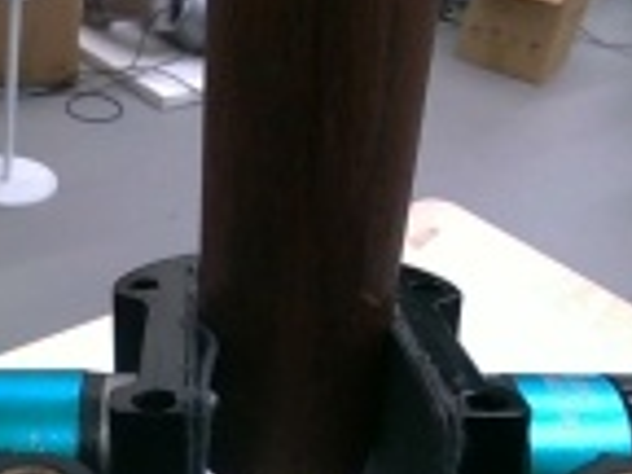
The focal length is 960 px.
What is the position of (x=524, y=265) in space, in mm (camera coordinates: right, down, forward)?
(161, 24, 779)

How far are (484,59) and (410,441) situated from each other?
314.6 cm

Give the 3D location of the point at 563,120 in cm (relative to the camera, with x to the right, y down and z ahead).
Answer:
(69.7, -32.8, 287.5)

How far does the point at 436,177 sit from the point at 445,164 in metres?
0.091

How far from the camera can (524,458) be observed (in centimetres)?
8.0

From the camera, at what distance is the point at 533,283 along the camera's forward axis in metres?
0.761

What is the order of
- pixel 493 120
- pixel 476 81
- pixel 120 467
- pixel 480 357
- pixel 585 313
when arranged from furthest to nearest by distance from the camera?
1. pixel 476 81
2. pixel 493 120
3. pixel 585 313
4. pixel 480 357
5. pixel 120 467

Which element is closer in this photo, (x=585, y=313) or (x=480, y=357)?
(x=480, y=357)

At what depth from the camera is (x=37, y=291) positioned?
164.1 cm

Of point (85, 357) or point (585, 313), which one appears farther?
point (585, 313)

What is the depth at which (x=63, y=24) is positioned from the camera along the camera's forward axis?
2256 millimetres

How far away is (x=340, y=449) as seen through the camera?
0.316ft

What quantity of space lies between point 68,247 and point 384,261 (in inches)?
69.07

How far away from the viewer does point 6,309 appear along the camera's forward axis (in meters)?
1.582

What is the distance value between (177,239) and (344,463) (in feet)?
5.954

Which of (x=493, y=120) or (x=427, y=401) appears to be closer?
(x=427, y=401)

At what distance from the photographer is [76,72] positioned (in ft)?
7.793

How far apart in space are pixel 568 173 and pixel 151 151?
1.093 metres

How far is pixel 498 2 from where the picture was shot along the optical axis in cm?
303.9

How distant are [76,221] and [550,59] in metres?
1.763

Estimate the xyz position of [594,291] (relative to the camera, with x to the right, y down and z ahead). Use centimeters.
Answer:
(21.1, 4.4, 76.8)

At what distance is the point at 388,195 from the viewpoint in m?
0.088

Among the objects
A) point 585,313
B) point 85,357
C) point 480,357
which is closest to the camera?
point 85,357
